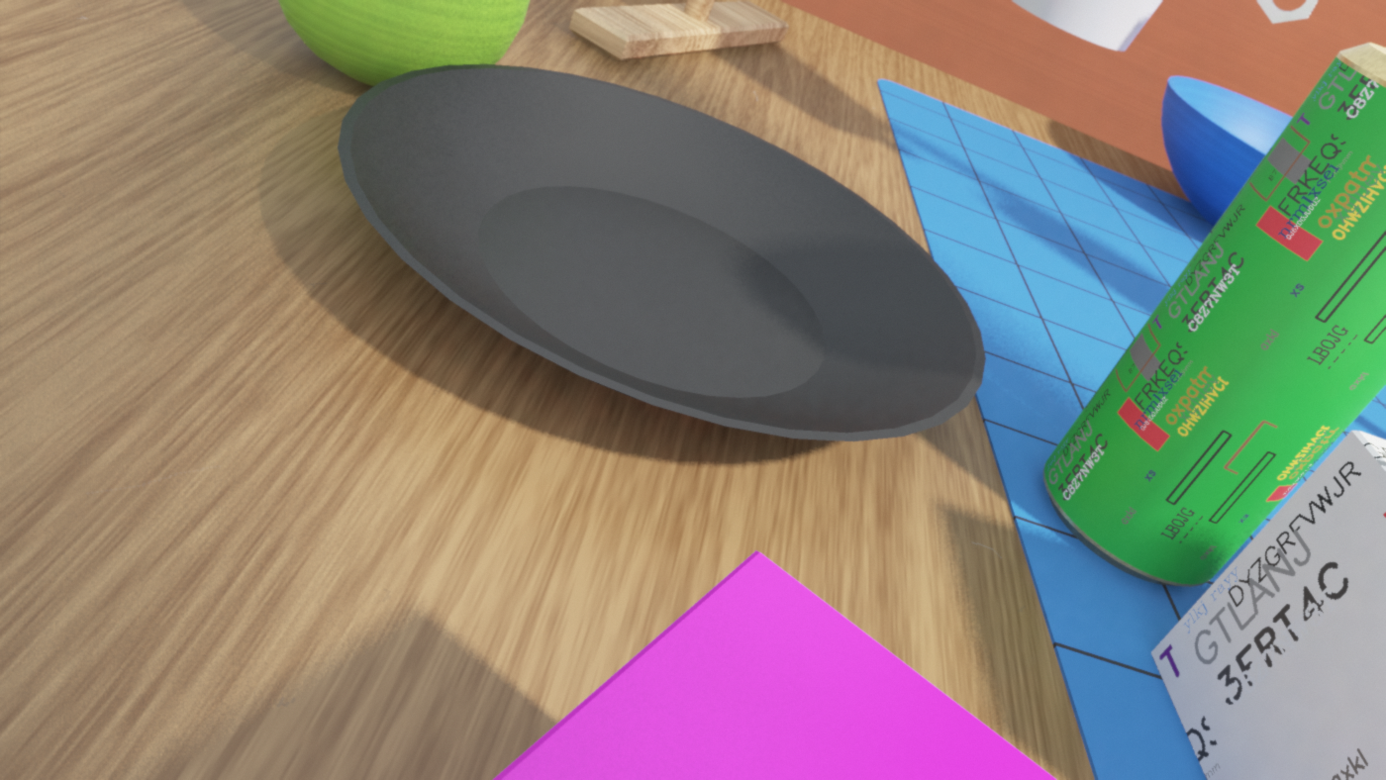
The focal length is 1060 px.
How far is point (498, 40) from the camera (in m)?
0.34
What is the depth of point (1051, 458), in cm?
29.9
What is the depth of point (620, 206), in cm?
34.3
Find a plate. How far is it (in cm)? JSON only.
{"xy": [661, 252], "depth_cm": 32.7}
